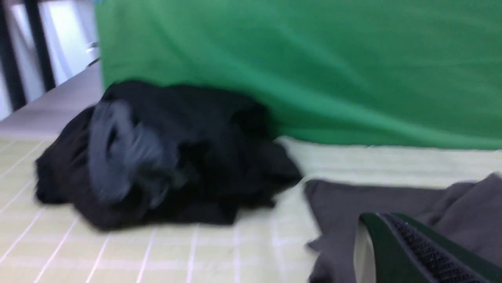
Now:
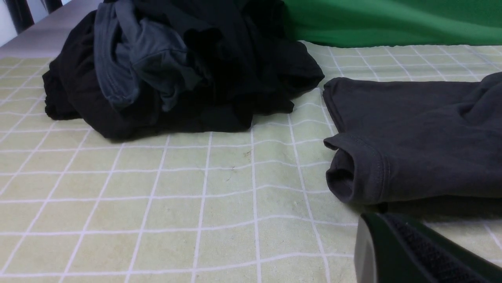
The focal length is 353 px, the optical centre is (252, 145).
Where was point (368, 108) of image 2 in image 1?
[345, 210]
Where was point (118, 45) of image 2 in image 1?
[113, 144]
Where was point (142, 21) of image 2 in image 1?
[139, 125]
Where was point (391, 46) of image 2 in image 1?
[367, 145]
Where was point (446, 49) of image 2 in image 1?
[415, 152]
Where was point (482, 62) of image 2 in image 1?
[448, 168]
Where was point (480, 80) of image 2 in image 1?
[447, 187]
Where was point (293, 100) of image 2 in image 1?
[276, 196]
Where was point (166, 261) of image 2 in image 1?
out of view
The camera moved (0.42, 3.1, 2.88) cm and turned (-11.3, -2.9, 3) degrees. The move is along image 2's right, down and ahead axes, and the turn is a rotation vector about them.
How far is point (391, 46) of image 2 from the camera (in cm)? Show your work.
Match in image 1: (367, 145)
Lens distortion: small
Corrected for the turn = (367, 145) rotated by (11.3, 2.9, -3) degrees = (388, 67)
Disparity in y = 67 - 46 = 21 px
Pixels from centre = 67 - 145 = -78 px
Depth = (focal length · move down - pixels from centre · move ahead) / disparity = (353 · 3.1 - (-78) · 2.88) / 21 = (1094.3 - (-224.64)) / 21 = 1318.94 / 21 = 62.8 cm
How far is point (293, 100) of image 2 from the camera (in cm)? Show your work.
Match in image 1: (276, 196)
Lens distortion: small
Corrected for the turn = (276, 196) rotated by (11.3, 2.9, -3) degrees = (295, 124)
Disparity in y = 124 - 100 = 24 px
Pixels from centre = 124 - 145 = -21 px
Depth = (focal length · move down - pixels from centre · move ahead) / disparity = (353 · 3.1 - (-21) · 2.88) / 24 = (1094.3 - (-60.48)) / 24 = 1154.78 / 24 = 48.1 cm
